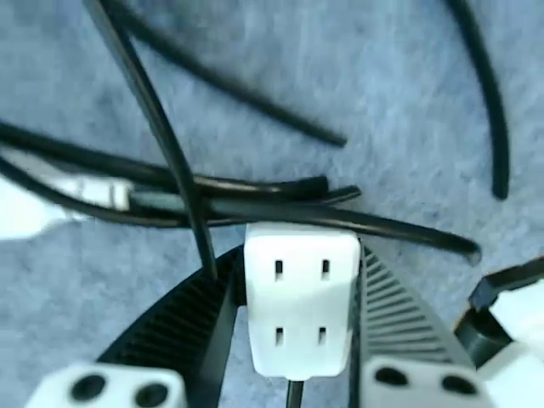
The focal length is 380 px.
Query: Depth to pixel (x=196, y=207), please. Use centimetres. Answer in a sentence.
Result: Its depth is about 9.9 cm.
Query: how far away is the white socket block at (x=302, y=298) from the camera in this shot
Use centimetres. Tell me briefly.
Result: Depth: 11.3 cm.
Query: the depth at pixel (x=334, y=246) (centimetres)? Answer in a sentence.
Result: That's 10.5 cm.
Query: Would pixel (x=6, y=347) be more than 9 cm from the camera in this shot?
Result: yes
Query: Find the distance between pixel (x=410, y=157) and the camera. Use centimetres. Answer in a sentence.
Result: It's about 11.7 cm away.
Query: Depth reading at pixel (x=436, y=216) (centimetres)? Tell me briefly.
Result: Around 12.9 cm.
